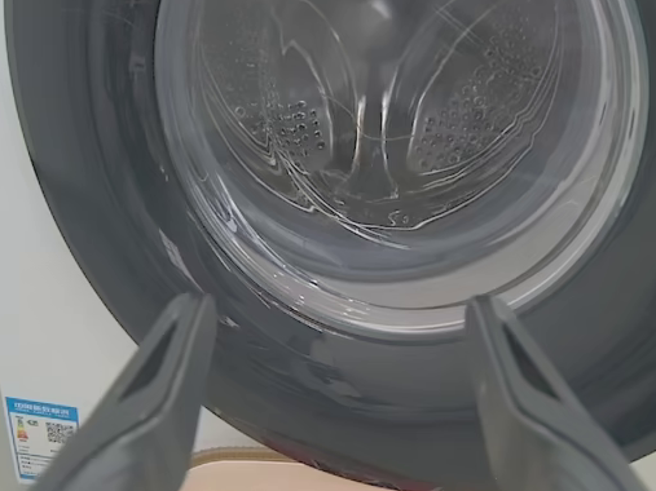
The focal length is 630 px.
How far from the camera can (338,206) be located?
498 mm

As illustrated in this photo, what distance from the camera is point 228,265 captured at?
1.525 feet

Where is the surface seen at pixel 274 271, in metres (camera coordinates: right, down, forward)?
(-0.039, 0.020, 0.477)

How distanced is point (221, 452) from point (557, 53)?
1.315ft

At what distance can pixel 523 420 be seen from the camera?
77 mm

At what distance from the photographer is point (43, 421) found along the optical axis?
58.1cm

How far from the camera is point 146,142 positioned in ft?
1.492

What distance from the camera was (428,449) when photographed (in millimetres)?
391

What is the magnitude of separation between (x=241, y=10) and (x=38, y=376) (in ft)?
1.178

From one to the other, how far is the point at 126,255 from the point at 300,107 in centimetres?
16.7

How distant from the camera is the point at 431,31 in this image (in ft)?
1.412

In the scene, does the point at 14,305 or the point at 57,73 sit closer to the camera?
the point at 57,73

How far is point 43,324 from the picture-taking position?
1.756 feet

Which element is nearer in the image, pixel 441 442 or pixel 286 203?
pixel 441 442

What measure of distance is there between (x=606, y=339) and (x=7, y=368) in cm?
48.8

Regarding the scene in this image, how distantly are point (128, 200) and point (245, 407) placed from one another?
0.550 feet

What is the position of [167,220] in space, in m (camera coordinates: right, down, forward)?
(-0.115, -0.018, 0.464)

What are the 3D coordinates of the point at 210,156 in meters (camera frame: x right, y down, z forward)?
(-0.087, -0.066, 0.476)

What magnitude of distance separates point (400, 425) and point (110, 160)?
0.878 ft

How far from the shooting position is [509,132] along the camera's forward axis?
0.448m
